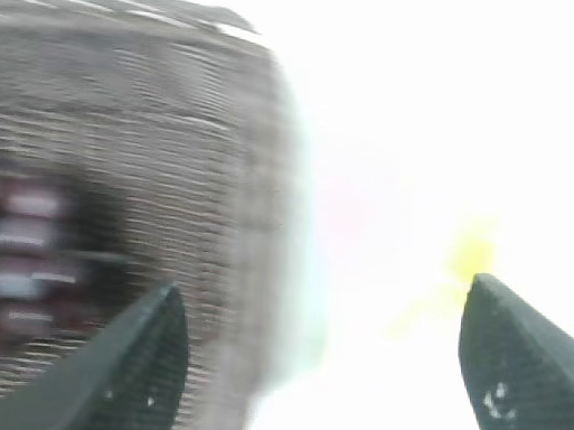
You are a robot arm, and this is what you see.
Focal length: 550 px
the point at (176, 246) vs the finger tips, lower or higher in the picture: higher
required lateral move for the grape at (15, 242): left
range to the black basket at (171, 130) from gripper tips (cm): 20
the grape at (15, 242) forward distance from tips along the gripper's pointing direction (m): 0.15
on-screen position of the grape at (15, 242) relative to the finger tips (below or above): above
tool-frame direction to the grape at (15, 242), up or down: down
